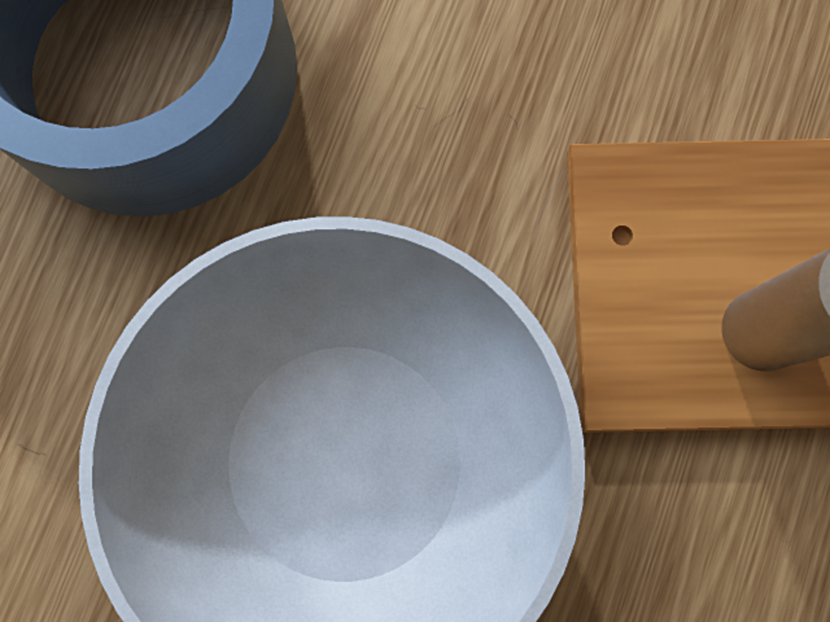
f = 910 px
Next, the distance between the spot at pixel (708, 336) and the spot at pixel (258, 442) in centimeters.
14.1cm.
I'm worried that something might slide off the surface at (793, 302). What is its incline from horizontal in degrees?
90°.
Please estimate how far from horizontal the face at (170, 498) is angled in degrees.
43°.
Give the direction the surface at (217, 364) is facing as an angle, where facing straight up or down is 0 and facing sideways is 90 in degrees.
40°.
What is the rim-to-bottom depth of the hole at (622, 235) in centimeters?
0.4cm.
